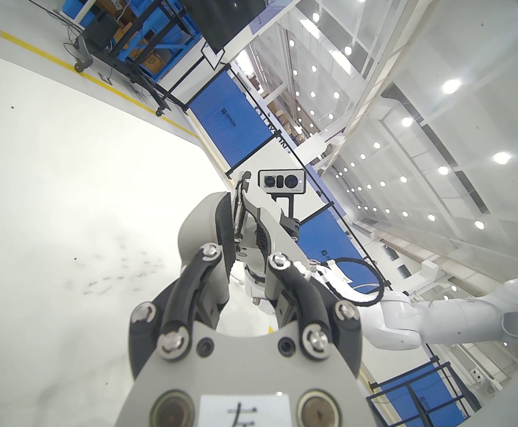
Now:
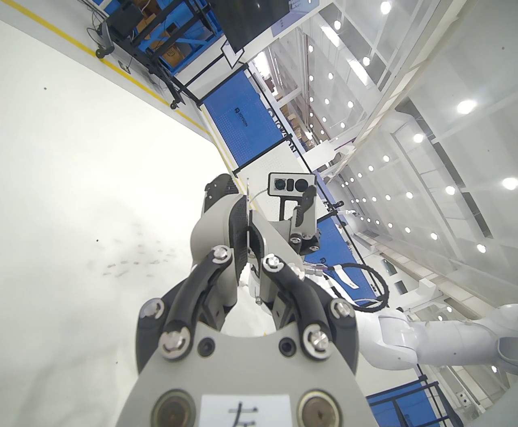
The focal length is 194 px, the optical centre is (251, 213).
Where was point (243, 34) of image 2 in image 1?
[222, 35]
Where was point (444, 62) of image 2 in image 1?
[425, 44]
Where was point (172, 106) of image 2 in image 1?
[158, 113]
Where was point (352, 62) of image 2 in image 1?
[334, 53]
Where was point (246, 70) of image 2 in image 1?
[229, 70]
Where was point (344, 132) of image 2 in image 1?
[333, 123]
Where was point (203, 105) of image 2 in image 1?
[189, 109]
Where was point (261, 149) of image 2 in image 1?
[251, 148]
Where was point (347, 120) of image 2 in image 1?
[334, 111]
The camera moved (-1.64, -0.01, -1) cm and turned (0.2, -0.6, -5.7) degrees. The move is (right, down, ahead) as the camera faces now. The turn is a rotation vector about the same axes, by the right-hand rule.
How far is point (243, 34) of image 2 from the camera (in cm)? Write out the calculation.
In image 1: (222, 35)
Lens distortion: too large to triangulate
Depth ≈ 222.9 cm
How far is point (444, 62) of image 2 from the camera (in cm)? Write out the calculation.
In image 1: (425, 44)
Lens distortion: too large to triangulate
Depth ≈ 265.4 cm
